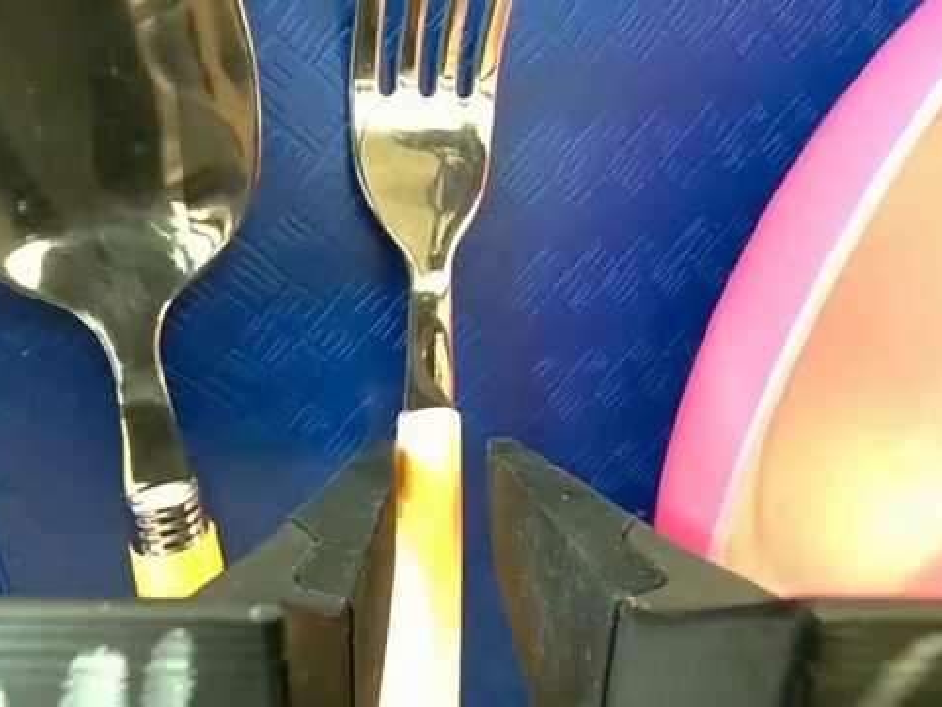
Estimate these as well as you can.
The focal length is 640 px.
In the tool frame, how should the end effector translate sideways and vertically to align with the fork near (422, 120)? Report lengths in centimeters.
Left by 0.5 centimeters; up by 5.6 centimeters.

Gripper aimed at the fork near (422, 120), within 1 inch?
nope

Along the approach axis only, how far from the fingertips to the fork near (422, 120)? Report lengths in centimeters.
Approximately 0.9 centimeters.

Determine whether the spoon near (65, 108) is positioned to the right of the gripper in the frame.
nope

